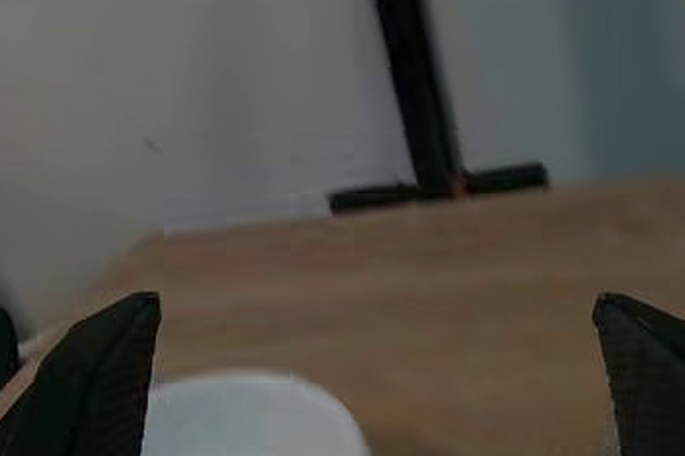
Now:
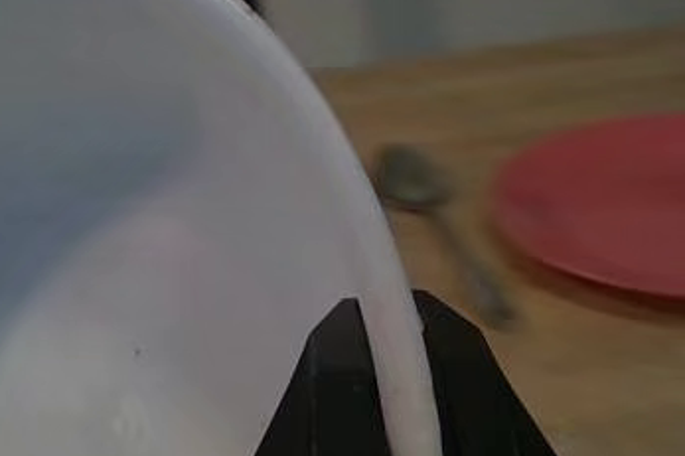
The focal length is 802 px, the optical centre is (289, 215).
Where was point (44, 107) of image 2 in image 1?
out of view
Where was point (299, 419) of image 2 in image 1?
on the gripper
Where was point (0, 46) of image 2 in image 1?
out of view
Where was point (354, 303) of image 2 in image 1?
on the gripper
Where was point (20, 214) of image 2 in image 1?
out of view
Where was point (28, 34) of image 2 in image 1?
out of view
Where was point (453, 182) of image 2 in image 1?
out of view
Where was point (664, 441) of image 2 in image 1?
out of view
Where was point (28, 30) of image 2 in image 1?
out of view
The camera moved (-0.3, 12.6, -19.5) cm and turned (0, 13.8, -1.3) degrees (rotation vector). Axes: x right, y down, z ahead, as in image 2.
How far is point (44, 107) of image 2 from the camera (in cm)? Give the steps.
In image 1: out of view, so can't triangulate
Estimated depth ≈ 13.0 cm
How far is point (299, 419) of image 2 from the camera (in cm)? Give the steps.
In image 1: it moves with the camera, so can't triangulate
Estimated depth ≈ 7.4 cm
